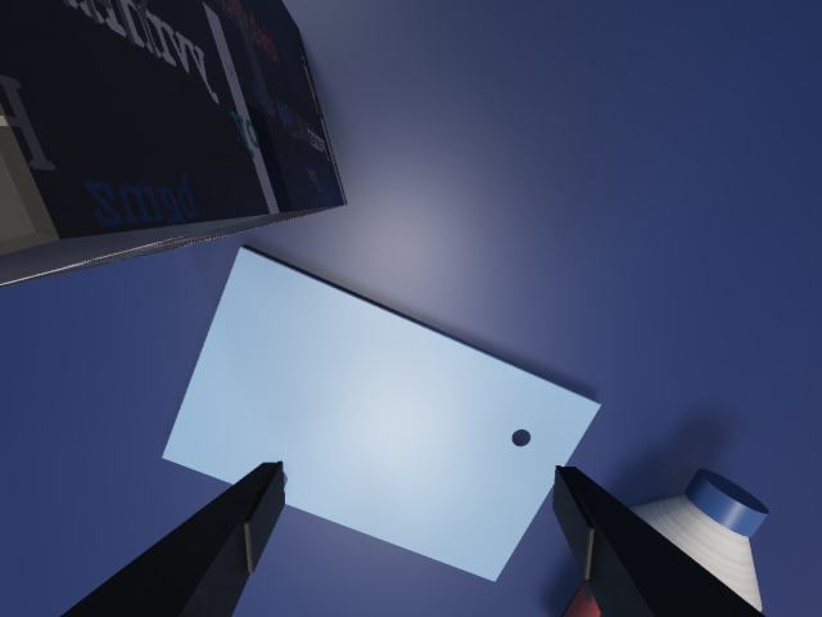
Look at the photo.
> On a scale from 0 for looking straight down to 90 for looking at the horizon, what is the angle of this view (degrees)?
14
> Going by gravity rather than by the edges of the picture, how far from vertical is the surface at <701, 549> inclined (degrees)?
39
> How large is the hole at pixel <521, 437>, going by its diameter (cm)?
1.0
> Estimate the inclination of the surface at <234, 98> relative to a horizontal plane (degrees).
90
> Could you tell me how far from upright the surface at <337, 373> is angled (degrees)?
90
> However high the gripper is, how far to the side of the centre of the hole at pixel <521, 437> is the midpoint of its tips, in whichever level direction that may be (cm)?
6.7
